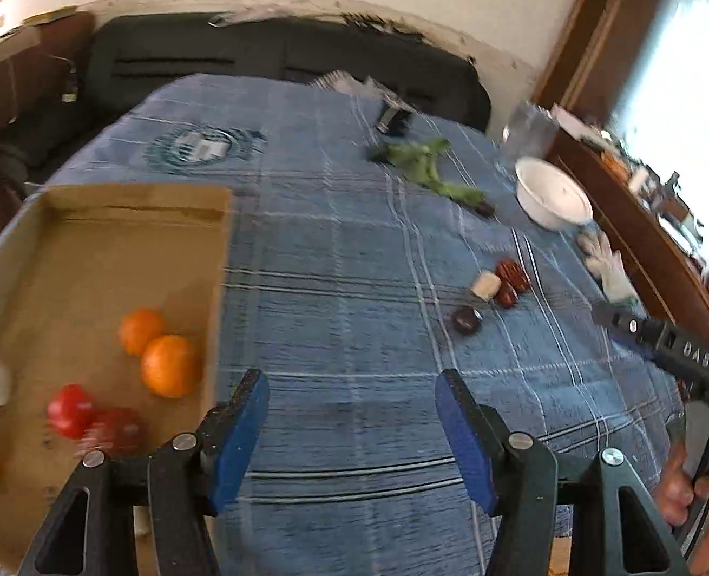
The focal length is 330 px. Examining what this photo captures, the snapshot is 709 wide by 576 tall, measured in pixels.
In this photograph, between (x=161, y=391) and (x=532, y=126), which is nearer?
(x=161, y=391)

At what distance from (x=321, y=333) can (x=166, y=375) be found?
0.116 metres

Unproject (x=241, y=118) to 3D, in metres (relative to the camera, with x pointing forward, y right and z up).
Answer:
(0.439, -0.172, 0.257)

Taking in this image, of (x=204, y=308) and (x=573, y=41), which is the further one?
(x=573, y=41)

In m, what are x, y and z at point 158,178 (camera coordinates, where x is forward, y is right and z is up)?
(0.301, -0.211, 0.118)

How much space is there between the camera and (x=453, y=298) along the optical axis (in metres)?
0.303

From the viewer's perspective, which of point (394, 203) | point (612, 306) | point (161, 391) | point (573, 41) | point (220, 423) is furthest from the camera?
point (573, 41)

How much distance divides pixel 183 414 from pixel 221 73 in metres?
1.348

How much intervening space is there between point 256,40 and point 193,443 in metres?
1.413

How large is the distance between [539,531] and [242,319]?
0.724ft

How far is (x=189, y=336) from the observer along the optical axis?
0.671ft

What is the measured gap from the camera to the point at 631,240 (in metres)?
0.646

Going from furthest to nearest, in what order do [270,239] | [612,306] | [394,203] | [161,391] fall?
[394,203] → [270,239] → [612,306] → [161,391]

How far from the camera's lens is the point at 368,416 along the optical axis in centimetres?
20.7

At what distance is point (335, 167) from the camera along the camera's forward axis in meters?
0.391

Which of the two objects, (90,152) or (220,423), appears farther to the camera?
(90,152)

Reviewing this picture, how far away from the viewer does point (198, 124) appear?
0.403 metres

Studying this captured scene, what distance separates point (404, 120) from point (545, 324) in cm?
39.2

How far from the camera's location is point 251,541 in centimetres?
13.6

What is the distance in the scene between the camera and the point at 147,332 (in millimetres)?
169

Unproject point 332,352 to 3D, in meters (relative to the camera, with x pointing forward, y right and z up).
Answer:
(0.233, -0.015, -0.046)

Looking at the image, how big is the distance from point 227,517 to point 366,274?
220 mm

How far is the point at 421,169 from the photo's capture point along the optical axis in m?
0.436
